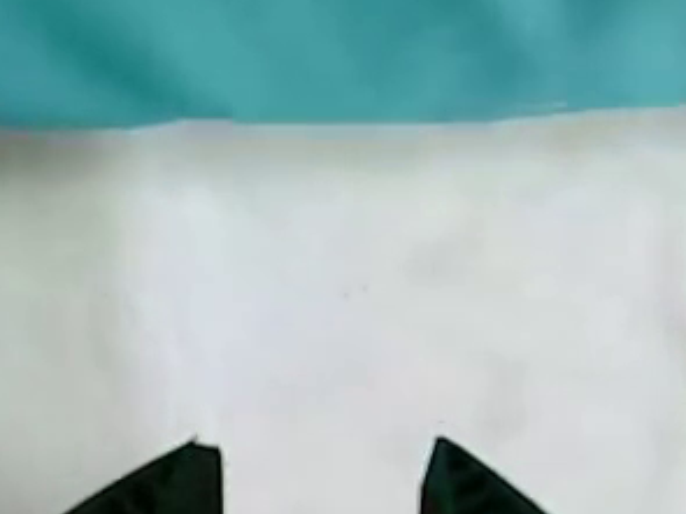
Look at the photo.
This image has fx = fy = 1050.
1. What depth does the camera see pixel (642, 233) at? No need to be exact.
19 centimeters
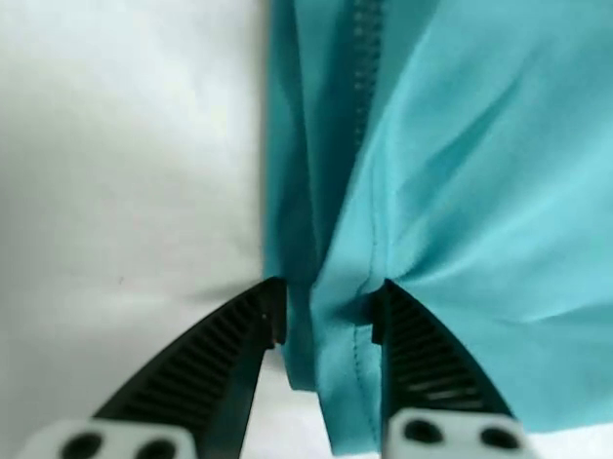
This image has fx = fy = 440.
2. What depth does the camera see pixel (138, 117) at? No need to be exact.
9 centimeters
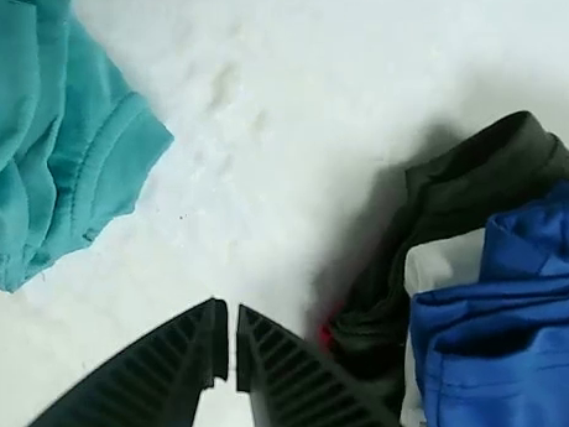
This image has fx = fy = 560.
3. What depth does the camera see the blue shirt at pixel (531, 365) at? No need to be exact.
20 centimeters
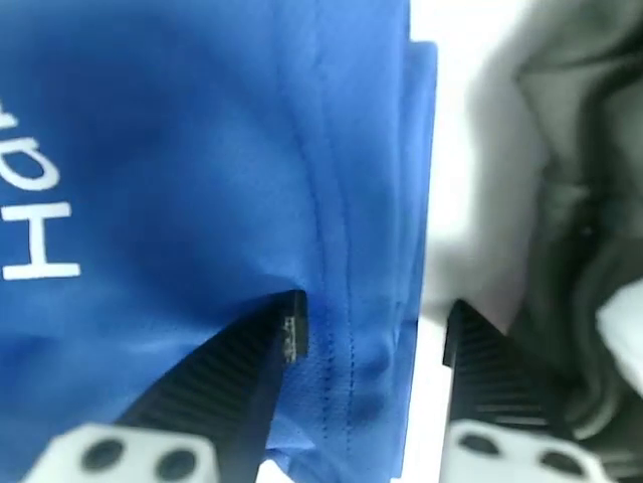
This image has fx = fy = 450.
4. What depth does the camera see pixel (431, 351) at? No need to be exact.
13 centimeters
